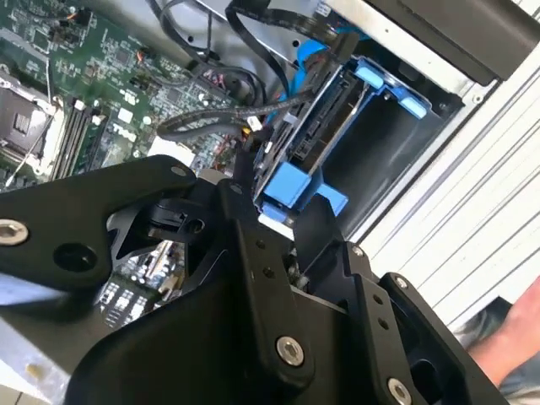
What is the true 3D distance from the spot at (384, 62) to the spot at (333, 221)? 106 millimetres
What is the true 3D distance from the spot at (159, 40) to the spot at (515, 380)? 851 millimetres
What is the true 3D distance from the spot at (450, 94) to the spot at (532, 88)? 212 millimetres
camera to the spot at (159, 40) distance pls 324 millimetres
The spot at (515, 380) is how far from the camera? 653 millimetres
I'm trying to tell which is farther from the camera, the spot at (53, 353) or the spot at (532, 88). The spot at (532, 88)
